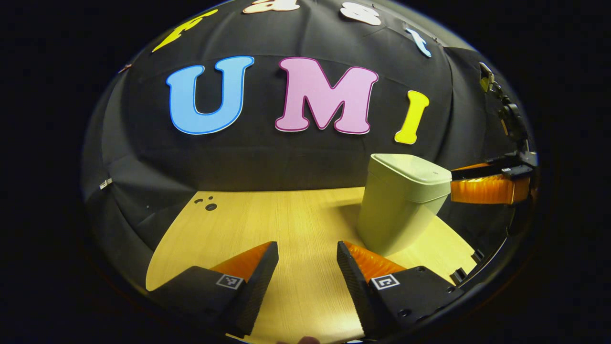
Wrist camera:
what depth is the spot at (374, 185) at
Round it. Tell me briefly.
It's about 36 cm away.
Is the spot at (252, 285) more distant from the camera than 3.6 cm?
yep
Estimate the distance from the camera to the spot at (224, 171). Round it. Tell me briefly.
Depth: 54 cm.
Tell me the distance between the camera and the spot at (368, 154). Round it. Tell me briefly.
Its depth is about 56 cm.
